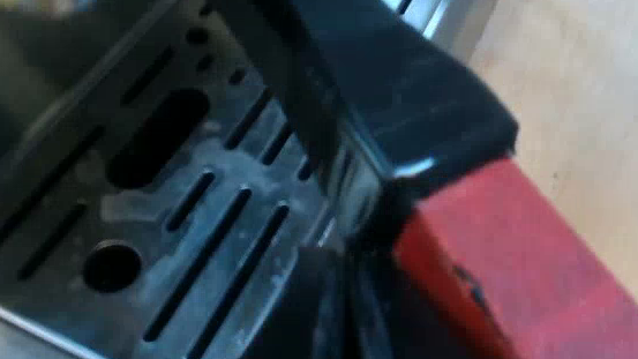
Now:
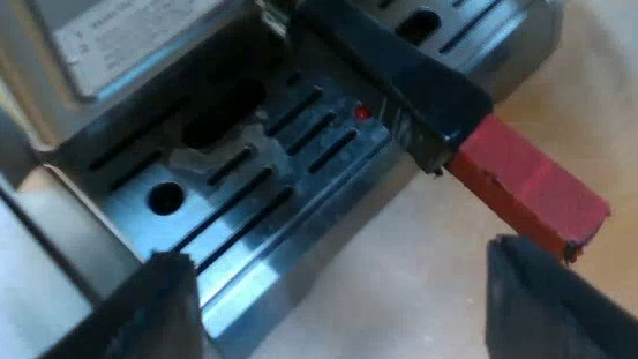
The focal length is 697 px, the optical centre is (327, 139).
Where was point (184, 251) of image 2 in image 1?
[164, 332]
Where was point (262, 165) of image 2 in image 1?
[235, 188]
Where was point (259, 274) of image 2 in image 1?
hidden
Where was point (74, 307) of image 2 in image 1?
out of view
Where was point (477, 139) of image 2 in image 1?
moved
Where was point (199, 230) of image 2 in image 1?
[177, 296]
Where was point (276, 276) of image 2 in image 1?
hidden
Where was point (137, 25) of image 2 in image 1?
out of view
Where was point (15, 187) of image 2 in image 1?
out of view
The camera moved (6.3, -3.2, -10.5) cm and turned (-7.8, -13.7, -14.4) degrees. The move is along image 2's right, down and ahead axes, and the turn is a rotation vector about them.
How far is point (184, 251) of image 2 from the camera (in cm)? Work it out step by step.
Same point in image 1: (164, 332)
Lens distortion: small
Corrected for the turn = (164, 332) rotated by (7.8, 13.7, 14.4) degrees = (305, 206)
Disparity in x = 305 − 184 = 121 px
Pixels from centre = 305 − 327 = -22 px
Depth = (focal length × move right − pixels from centre × move ahead) ÷ disparity = (697 × 6.3 − (-22) × (-10.5)) ÷ 121 = (4391.1 − 231) ÷ 121 = 4160.1 ÷ 121 = 34.4 cm
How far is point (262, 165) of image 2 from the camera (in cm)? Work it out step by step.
Same point in image 1: (235, 188)
Lens distortion: small
Corrected for the turn = (235, 188) rotated by (7.8, 13.7, 14.4) degrees = (404, 90)
Disparity in x = 404 − 262 = 142 px
Pixels from centre = 404 − 327 = 77 px
Depth = (focal length × move right − pixels from centre × move ahead) ÷ disparity = (697 × 6.3 − 77 × (-10.5)) ÷ 142 = (4391.1 − (-808.5)) ÷ 142 = 5199.6 ÷ 142 = 36.6 cm
